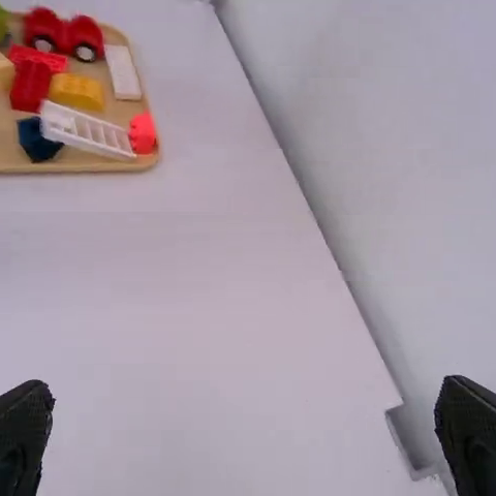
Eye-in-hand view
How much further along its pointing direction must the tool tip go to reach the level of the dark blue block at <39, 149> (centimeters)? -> 33.8 cm
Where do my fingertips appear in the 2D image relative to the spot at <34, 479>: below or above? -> above
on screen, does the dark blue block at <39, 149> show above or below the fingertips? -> above
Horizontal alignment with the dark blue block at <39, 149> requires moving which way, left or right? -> left
